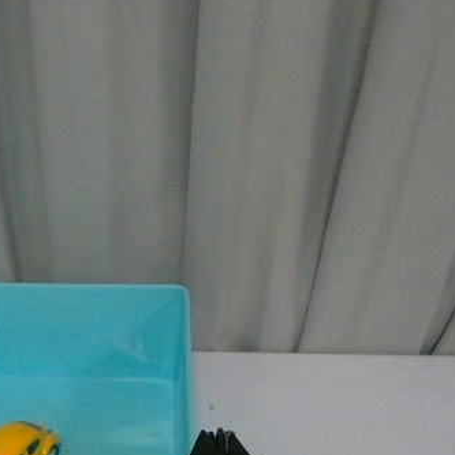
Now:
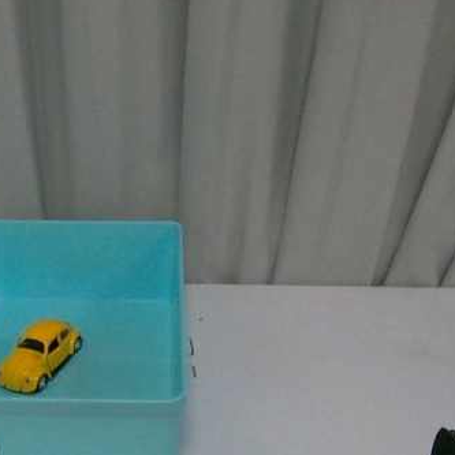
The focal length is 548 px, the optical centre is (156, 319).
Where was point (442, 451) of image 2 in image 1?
on the gripper
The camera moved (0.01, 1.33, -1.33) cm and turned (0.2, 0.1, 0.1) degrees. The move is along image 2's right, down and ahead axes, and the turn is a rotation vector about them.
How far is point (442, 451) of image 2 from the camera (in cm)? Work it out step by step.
In image 1: it moves with the camera, so can't triangulate
Depth by eye ≈ 9.9 cm
